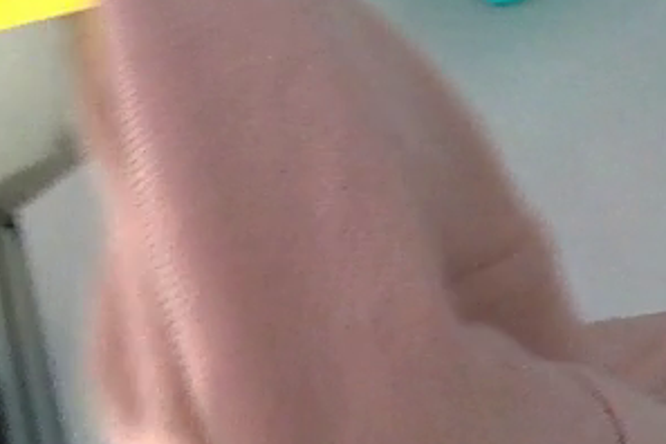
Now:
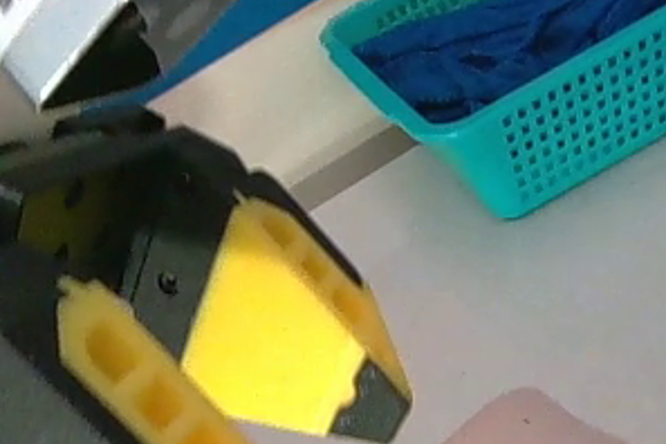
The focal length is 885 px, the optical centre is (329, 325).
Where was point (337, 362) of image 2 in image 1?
moved
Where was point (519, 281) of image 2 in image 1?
[515, 73]
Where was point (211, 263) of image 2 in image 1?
hidden
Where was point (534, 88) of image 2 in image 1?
out of view
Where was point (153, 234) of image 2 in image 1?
hidden
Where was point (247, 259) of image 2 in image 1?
hidden
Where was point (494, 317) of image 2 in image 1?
[489, 115]
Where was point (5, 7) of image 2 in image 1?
out of view
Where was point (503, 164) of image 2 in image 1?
out of view
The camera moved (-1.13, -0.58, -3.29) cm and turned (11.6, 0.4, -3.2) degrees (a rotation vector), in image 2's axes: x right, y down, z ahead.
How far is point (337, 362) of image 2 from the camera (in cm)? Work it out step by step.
Match in image 1: it moved, so can't triangulate
Estimated depth ≈ 20.2 cm
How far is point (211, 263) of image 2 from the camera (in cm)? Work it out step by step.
Match in image 1: hidden, so can't triangulate
Estimated depth ≈ 20.6 cm
